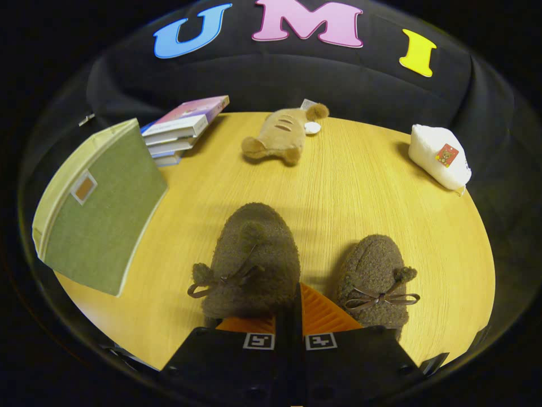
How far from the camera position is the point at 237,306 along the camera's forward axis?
3.85 inches

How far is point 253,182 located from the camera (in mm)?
331

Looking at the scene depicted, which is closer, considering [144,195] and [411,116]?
[144,195]

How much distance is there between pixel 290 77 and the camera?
47.3 cm

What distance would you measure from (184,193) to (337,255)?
295 mm

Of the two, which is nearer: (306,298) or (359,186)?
(306,298)

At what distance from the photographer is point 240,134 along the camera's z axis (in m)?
0.456

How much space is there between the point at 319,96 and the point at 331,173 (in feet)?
1.318

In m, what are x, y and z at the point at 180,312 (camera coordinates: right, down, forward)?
(-0.131, 0.168, 0.190)

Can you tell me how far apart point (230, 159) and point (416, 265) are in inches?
16.47

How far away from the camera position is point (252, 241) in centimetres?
13.5

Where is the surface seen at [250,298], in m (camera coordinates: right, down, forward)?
(-0.014, 0.068, 0.102)

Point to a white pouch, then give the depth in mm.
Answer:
[440, 156], 242 mm

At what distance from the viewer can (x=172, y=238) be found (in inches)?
10.53

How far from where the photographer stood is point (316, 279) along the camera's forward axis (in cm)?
21.0

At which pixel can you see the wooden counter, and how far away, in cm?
(355, 186), 31.0 cm

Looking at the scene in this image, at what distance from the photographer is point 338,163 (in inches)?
13.93

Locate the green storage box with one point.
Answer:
(101, 210)

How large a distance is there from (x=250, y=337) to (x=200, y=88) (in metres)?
0.770

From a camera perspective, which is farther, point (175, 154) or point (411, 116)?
point (411, 116)

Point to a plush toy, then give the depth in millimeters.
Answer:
(281, 135), 333 millimeters
